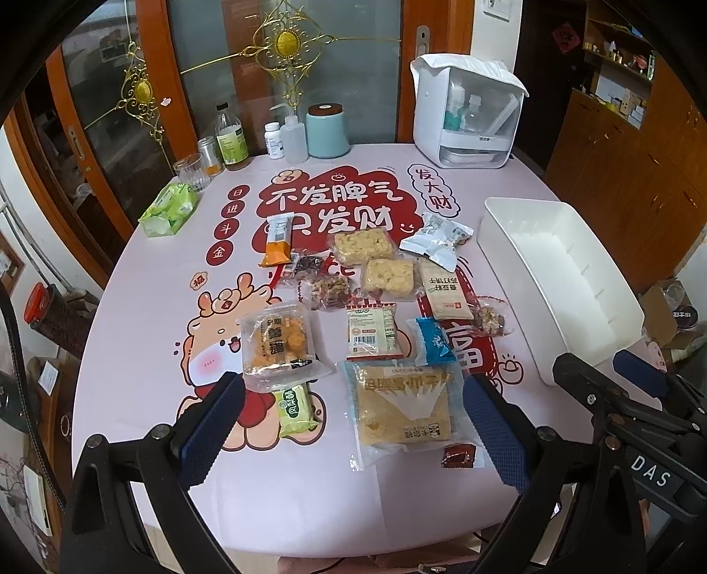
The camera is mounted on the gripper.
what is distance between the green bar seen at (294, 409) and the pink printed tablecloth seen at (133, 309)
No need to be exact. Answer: approx. 374 millimeters
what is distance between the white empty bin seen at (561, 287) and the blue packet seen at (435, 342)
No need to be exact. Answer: approx. 310 millimeters
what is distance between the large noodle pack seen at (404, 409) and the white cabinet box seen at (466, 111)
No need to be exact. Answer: approx. 653 millimeters
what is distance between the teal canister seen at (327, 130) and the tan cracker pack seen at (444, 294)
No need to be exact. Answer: approx. 496 millimeters
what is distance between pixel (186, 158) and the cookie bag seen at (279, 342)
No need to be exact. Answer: approx. 619 millimeters
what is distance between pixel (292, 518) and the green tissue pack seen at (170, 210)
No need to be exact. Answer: approx. 631 millimeters
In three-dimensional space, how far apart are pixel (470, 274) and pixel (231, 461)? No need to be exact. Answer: approx. 443 millimeters
